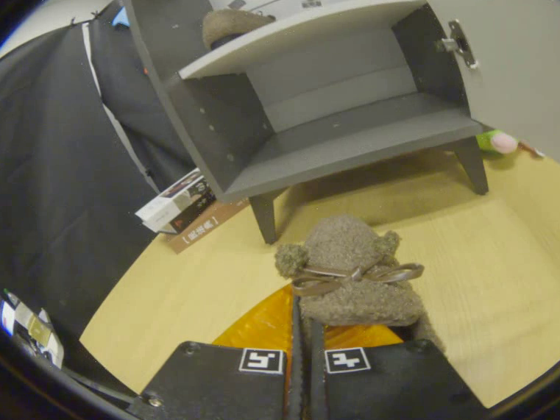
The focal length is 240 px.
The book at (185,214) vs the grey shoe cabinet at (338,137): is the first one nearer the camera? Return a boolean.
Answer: False
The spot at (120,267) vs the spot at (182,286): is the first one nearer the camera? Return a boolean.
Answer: False
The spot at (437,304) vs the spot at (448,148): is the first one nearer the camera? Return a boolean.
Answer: True
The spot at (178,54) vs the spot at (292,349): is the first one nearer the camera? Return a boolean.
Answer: False
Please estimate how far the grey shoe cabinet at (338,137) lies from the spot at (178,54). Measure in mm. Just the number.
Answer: 304
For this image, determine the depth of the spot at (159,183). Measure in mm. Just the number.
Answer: 970
